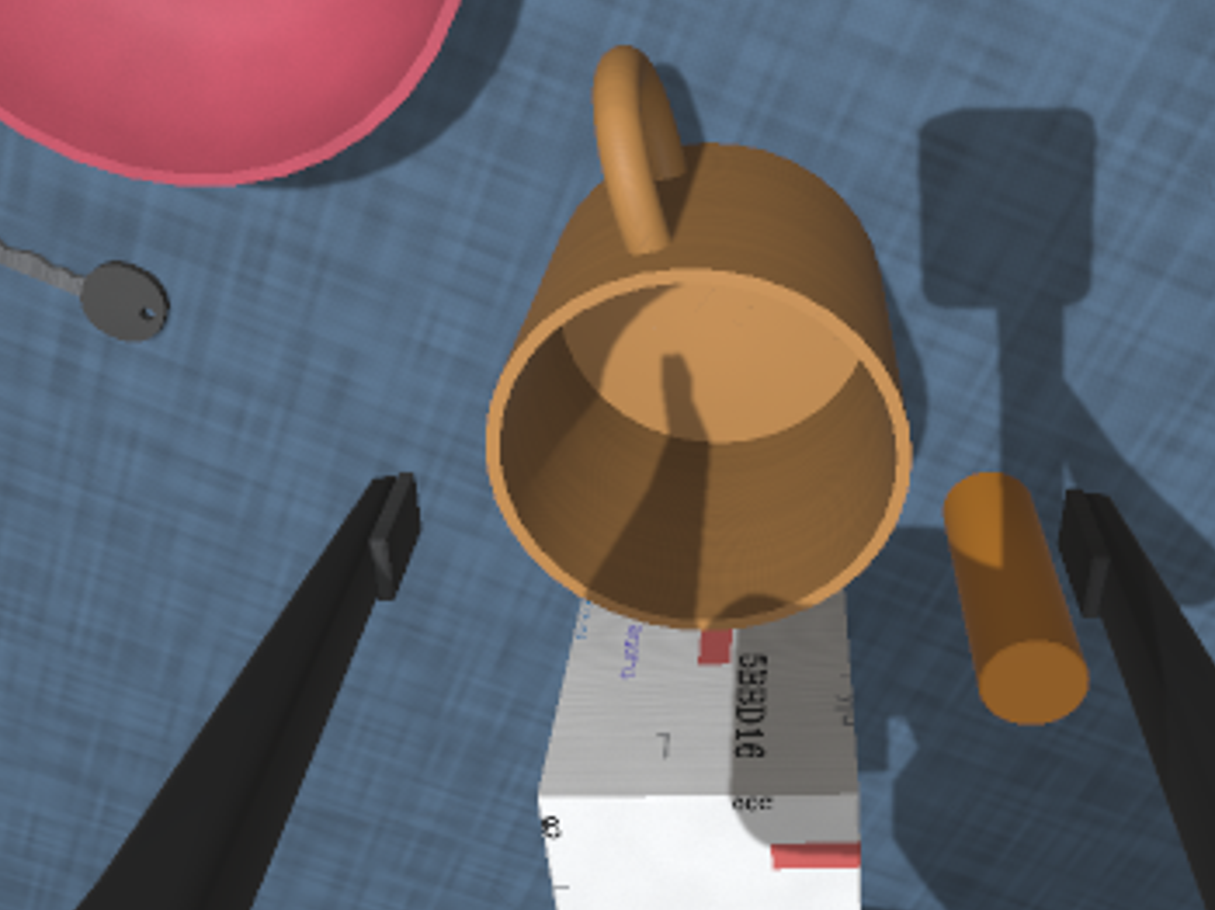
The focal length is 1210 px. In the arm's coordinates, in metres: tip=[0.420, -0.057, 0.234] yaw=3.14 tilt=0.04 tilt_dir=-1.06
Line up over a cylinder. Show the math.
Cylinder: at (1011, 602)
Where the gripper would land: (758, 137)
Error right in the image ≈ 0.065 m
Error up in the image ≈ -0.098 m
Image right, in the arm's axes = (cos(yaw), sin(yaw)) = (cos(3.14), sin(3.14)) = (-1.000, 0.002)
Image up, in the arm's axes = (-sin(yaw), cos(yaw)) = (-0.002, -1.000)
Move = error right × image right + error up × image up = 0.065 × (-1.000, 0.002) + (-0.098) × (-0.002, -1.000) = (-0.065, 0.098) m
Goal = tip + move = (0.420, -0.057) + (-0.065, 0.098) = (0.355, 0.041) m
Length of the move = √((-0.065)² + 0.098²) = 0.118 m
Lined up to begin with (within 0.02 m)? 0.118 ≥ 0.02, so no
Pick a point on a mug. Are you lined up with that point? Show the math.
Mug: at (699, 390)
Where the gripper would land: (758, 137)
Error right in the image ≈ -0.015 m
Error up in the image ≈ -0.072 m
Image right, in the arm's axes = (cos(yaw), sin(yaw)) = (cos(3.14), sin(3.14)) = (-1.000, 0.002)
Image up, in the arm's axes = (-sin(yaw), cos(yaw)) = (-0.002, -1.000)
Move = error right × image right + error up × image up = -0.015 × (-1.000, 0.002) + (-0.072) × (-0.002, -1.000) = (0.015, 0.072) m
Goal = tip + move = (0.420, -0.057) + (0.015, 0.072) = (0.435, 0.015) m
Length of the move = √(0.015² + 0.072²) = 0.074 m
Lined up (within 0.02 m)? 0.074 ≥ 0.02, so no
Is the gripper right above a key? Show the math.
Key: at (102, 290)
Where the gripper would land: (758, 137)
Error right in the image ≈ -0.178 m
Error up in the image ≈ -0.046 m
Image right, in the arm's axes = (cos(yaw), sin(yaw)) = (cos(3.14), sin(3.14)) = (-1.000, 0.002)
Image up, in the arm's axes = (-sin(yaw), cos(yaw)) = (-0.002, -1.000)
Move = error right × image right + error up × image up = -0.178 × (-1.000, 0.002) + (-0.046) × (-0.002, -1.000) = (0.178, 0.046) m
Goal = tip + move = (0.420, -0.057) + (0.178, 0.046) = (0.598, -0.011) m
Length of the move = √(0.178² + 0.046²) = 0.184 m
Lined up (within 0.02 m)? 0.184 ≥ 0.02, so no
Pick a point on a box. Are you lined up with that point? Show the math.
Box: at (706, 772)
Where the gripper would land: (758, 137)
Error right in the image ≈ -0.008 m
Error up in the image ≈ -0.131 m
Image right, in the arm's axes = (cos(yaw), sin(yaw)) = (cos(3.14), sin(3.14)) = (-1.000, 0.002)
Image up, in the arm's axes = (-sin(yaw), cos(yaw)) = (-0.002, -1.000)
Move = error right × image right + error up × image up = -0.008 × (-1.000, 0.002) + (-0.131) × (-0.002, -1.000) = (0.008, 0.131) m
Goal = tip + move = (0.420, -0.057) + (0.008, 0.131) = (0.428, 0.074) m
Length of the move = √(0.008² + 0.131²) = 0.131 m
Lined up (within 0.02 m)? 0.131 ≥ 0.02, so no
